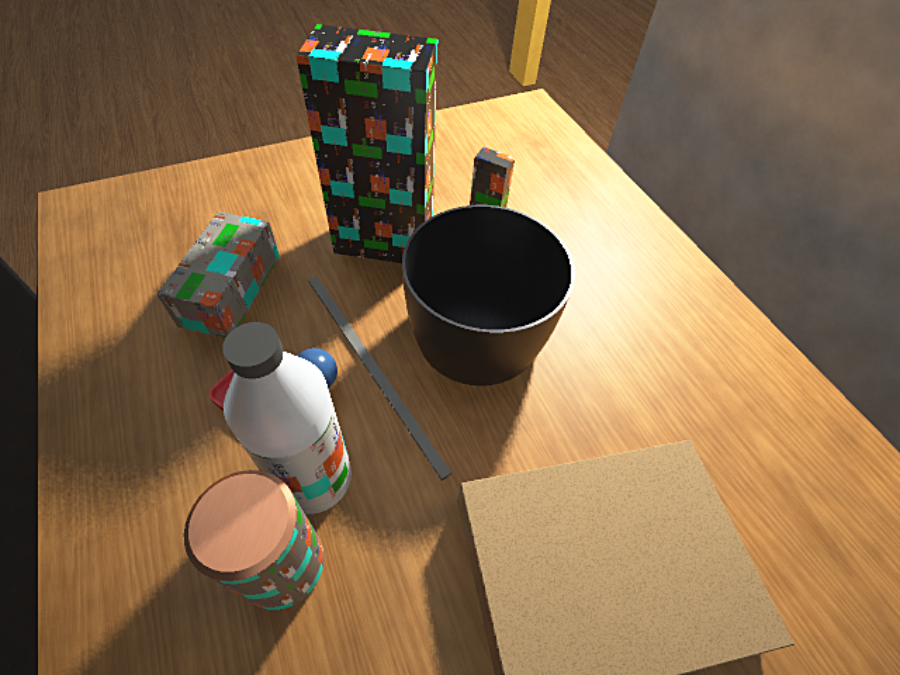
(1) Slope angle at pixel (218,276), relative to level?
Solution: 0 deg
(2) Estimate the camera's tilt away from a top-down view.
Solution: 35 deg
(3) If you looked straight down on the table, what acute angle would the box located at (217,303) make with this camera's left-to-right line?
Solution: 77 deg
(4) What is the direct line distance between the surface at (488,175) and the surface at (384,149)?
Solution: 161 mm
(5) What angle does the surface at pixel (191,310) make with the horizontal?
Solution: 90 deg
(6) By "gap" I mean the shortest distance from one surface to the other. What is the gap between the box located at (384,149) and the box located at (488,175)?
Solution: 61 mm
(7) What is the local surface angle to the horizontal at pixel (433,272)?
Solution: 82 deg
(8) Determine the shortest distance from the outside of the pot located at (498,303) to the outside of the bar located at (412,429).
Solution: 44 mm
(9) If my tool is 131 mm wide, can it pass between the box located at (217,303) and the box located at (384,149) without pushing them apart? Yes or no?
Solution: No
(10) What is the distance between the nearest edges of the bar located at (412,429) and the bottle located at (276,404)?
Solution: 59 mm
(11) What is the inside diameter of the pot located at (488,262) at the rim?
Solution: 150 mm
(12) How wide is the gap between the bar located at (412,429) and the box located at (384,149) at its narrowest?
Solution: 42 mm
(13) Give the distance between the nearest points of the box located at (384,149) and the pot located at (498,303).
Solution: 33 mm
